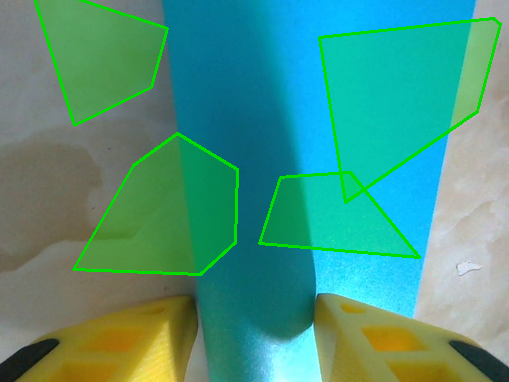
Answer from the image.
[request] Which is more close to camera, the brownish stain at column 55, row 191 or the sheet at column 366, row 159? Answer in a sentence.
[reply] The brownish stain is closest.
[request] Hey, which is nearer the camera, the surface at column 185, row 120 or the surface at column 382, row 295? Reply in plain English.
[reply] The surface at column 185, row 120, by the look of it.
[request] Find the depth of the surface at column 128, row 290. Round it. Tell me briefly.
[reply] Roughly 8 cm from the viewpoint.
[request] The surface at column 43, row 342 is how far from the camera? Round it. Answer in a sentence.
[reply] I'd estimate 6 cm.
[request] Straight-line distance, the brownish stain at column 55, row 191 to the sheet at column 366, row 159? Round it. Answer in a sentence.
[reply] It comes to 8 cm.
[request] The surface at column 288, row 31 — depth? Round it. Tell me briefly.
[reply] 7 cm, roughly.
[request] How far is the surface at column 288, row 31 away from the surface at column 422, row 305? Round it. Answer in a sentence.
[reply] It's about 12 cm.
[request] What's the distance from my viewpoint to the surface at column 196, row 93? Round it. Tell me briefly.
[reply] About 7 cm.
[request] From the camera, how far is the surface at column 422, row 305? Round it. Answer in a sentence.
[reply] I'd say 13 cm.
